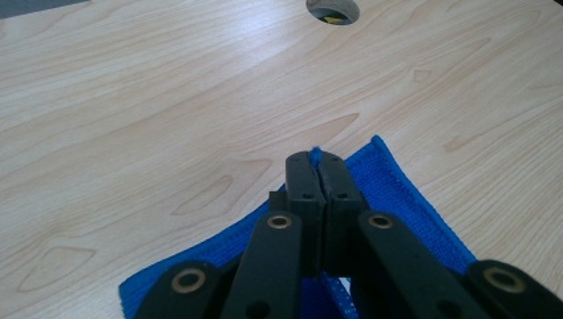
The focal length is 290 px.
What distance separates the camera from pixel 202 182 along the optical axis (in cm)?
15.9

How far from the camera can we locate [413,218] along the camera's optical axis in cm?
14.4

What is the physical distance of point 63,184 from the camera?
149 millimetres

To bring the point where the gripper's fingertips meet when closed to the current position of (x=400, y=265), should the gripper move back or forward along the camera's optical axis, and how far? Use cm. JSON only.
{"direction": "back", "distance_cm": 5.6}

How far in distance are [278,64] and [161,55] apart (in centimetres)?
8.3

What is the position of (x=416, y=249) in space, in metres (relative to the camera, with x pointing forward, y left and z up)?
(0.062, -0.029, -0.019)

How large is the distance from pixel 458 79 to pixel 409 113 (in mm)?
67

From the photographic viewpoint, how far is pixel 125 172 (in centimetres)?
15.6

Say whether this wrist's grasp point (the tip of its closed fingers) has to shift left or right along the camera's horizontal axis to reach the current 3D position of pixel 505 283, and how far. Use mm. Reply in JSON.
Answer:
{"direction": "right", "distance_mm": 34}

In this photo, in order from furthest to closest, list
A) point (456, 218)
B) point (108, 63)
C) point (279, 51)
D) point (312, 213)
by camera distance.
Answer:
point (279, 51), point (108, 63), point (456, 218), point (312, 213)

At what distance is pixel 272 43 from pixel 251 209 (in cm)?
13.5

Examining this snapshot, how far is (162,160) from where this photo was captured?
163 mm

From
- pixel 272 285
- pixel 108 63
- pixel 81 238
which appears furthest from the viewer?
pixel 108 63

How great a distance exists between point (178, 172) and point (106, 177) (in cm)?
3.7

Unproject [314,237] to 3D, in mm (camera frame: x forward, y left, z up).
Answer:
(82, -9, -22)

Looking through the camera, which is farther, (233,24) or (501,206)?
(233,24)

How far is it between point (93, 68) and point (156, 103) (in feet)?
0.167

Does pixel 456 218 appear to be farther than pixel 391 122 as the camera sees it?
No

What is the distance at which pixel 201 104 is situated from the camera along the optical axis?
18.5 cm

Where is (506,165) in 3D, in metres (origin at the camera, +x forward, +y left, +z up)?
(0.194, -0.153, -0.004)

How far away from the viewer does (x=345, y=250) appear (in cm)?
8.2

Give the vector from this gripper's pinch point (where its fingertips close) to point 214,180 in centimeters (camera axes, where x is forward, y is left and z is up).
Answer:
(4.7, 4.7, -0.4)

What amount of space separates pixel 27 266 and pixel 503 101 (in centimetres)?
31.9

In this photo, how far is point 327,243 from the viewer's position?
83 millimetres

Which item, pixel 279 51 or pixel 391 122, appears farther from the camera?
pixel 279 51

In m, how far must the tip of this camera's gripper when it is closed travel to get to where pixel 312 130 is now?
0.078

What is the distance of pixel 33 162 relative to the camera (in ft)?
0.499
